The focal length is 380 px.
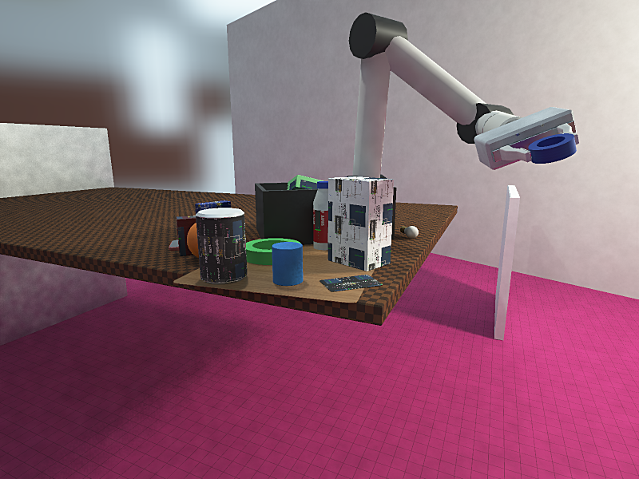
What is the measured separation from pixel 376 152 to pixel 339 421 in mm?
914

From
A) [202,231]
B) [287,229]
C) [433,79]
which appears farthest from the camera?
[287,229]

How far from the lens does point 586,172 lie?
2.359m

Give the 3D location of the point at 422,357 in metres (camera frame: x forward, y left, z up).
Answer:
(1.639, -0.441, -0.502)

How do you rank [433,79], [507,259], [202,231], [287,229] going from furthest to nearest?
[507,259] → [287,229] → [433,79] → [202,231]

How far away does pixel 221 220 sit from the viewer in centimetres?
57.1

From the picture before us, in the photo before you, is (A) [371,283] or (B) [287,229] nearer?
(A) [371,283]

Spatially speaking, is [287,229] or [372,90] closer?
[372,90]

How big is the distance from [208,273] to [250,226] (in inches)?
18.53

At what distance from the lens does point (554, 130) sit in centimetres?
54.0

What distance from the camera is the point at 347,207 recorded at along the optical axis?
66.7cm

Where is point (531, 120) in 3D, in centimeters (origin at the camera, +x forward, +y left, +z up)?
(56.1, -30.9, 17.3)

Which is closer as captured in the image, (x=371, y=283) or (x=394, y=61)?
(x=371, y=283)

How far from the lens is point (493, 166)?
22.50 inches

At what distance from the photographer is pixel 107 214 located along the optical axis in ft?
4.119

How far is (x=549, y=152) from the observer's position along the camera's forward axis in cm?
48.0

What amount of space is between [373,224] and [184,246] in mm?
374

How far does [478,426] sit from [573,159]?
6.349 feet

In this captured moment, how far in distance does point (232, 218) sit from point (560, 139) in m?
0.462

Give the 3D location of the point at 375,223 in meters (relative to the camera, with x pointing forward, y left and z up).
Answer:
(0.651, -0.094, 0.026)

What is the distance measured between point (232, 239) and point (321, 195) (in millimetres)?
254

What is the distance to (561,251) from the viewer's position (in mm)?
2529

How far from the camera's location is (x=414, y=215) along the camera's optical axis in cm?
122.5
